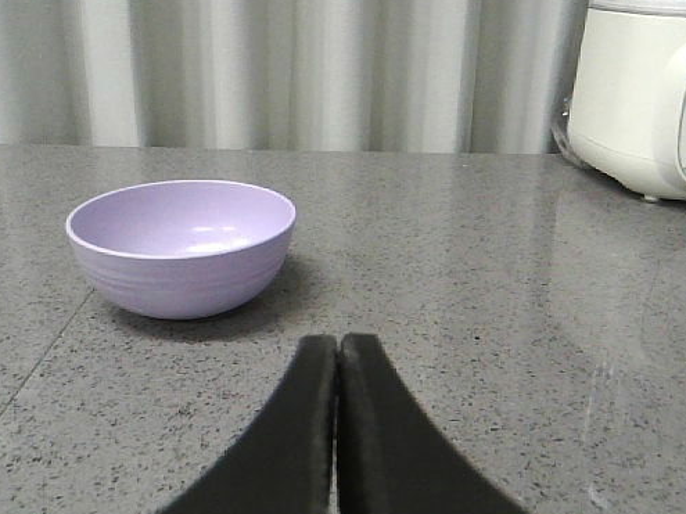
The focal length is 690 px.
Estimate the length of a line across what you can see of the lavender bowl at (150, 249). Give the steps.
Physical size ≈ 11.6 cm
Opposite edges: (74, 249), (287, 249)
Apparent size = 287 − 74 = 213 px
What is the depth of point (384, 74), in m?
0.797
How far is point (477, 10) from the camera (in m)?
0.758
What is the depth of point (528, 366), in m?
0.369
